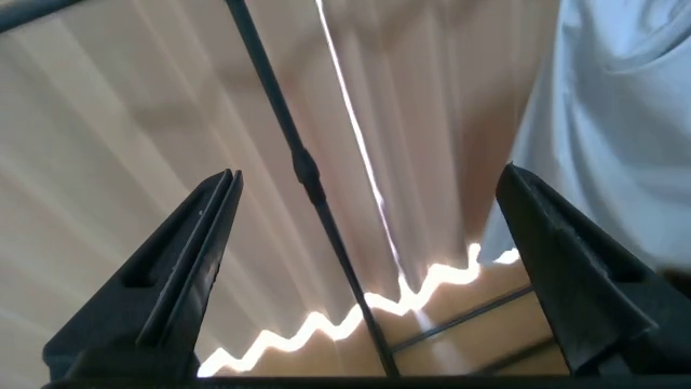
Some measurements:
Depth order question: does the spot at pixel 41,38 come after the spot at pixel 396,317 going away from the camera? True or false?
False.
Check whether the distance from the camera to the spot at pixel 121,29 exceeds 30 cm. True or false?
True.
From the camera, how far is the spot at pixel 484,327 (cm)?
107.9 cm.
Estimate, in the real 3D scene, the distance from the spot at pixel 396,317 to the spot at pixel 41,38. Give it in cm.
112.7 cm.
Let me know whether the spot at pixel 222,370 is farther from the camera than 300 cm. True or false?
False.
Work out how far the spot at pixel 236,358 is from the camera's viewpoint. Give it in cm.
122.0 cm.
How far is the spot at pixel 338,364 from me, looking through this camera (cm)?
112.8 cm.
